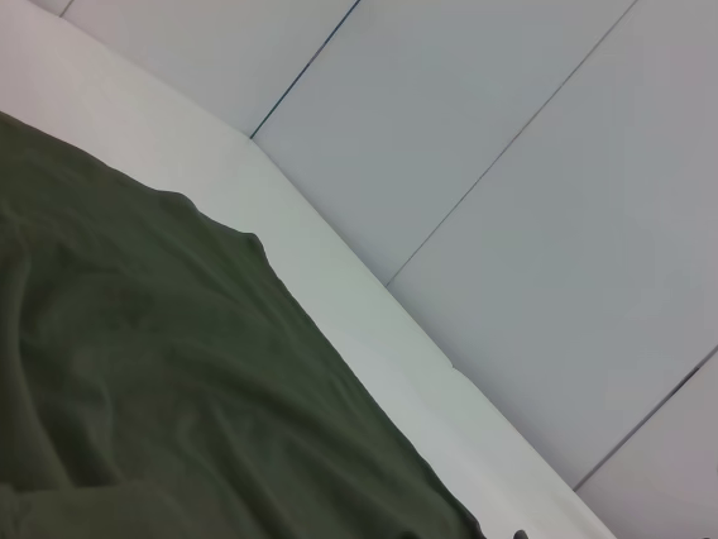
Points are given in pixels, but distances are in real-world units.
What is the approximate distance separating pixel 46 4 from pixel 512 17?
0.62 m

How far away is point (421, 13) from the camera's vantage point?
1.17 m

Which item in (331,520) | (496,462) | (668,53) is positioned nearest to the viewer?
(331,520)

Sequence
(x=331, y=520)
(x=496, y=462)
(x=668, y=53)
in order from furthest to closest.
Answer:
(x=668, y=53), (x=496, y=462), (x=331, y=520)

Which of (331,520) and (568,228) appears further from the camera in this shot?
(568,228)

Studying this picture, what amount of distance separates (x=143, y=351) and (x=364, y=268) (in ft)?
2.24

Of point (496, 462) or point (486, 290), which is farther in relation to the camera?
point (486, 290)

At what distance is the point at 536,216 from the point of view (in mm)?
1024

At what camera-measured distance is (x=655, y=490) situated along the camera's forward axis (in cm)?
87.5

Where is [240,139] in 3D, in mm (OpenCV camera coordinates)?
(-185, -203, 1207)

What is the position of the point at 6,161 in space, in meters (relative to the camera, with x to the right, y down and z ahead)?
(-0.227, -0.070, 0.500)

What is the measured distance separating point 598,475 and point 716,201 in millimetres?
349

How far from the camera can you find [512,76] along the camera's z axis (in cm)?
108.3

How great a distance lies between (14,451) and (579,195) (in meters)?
0.85

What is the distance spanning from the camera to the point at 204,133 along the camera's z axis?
3.444 ft

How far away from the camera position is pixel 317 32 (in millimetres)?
1229

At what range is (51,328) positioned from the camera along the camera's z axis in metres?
0.36

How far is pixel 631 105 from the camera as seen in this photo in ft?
3.26

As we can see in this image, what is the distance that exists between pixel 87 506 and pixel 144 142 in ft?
1.90

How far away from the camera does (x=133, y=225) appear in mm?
567

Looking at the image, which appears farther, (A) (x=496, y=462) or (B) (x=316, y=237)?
(B) (x=316, y=237)

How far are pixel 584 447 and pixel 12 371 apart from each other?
29.75 inches

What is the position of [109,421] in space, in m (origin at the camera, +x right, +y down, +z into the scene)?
(-0.108, 0.066, 0.336)
